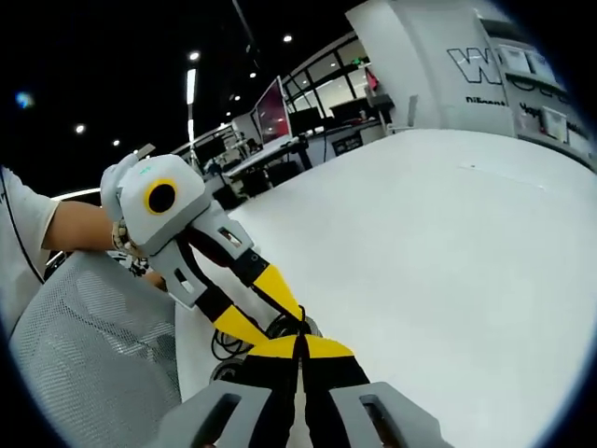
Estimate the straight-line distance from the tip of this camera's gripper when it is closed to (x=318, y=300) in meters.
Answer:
0.049

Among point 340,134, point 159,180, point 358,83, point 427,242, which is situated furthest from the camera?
point 358,83

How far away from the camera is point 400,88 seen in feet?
4.426

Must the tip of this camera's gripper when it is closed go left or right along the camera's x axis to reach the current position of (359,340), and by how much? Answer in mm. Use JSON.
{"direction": "right", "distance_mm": 38}

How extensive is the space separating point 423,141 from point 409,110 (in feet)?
4.829

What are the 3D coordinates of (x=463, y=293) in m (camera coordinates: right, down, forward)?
(0.127, 0.046, 0.112)

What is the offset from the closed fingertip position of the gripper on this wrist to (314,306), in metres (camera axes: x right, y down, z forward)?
(0.008, 0.002, 0.043)

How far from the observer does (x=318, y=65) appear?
251.1 centimetres

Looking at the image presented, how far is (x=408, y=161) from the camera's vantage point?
37.0 centimetres

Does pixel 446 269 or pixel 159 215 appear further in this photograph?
pixel 446 269

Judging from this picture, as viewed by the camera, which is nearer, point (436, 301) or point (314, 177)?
point (436, 301)

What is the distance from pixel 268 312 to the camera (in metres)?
0.182

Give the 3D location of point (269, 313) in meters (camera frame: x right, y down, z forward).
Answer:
(-0.031, 0.076, 0.179)

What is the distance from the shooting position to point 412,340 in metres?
0.107

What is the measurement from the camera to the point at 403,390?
3.17 inches

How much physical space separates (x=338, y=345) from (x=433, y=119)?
1.964 metres

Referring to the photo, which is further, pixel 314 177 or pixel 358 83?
pixel 358 83

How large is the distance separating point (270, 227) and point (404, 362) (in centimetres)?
29.1

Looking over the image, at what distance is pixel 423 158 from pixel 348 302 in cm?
38.7

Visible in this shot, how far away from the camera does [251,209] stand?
48.1 cm

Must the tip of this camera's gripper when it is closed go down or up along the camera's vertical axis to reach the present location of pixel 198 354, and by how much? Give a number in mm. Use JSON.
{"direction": "down", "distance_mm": 63}

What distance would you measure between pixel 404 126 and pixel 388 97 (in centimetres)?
36.6

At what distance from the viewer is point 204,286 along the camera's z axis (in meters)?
0.131

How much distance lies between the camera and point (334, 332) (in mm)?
139

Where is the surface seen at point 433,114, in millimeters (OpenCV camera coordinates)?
(1166, -1067, 1211)

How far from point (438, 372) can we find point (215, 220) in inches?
8.00

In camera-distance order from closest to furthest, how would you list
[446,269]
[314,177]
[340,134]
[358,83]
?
[446,269]
[314,177]
[340,134]
[358,83]
